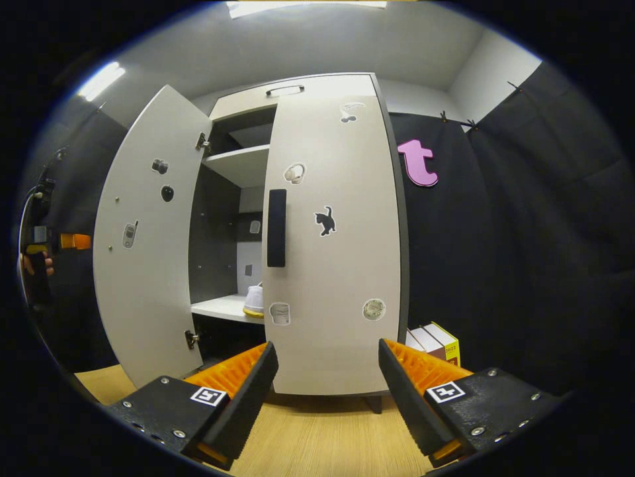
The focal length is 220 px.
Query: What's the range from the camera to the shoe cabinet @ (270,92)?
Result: 49.8 centimeters
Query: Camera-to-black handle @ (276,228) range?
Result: 32.8 centimeters
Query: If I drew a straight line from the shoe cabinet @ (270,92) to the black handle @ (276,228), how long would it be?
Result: 53.3 centimeters
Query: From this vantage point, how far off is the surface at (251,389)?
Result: 8.0 centimeters
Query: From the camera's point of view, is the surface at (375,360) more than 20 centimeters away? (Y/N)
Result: Y
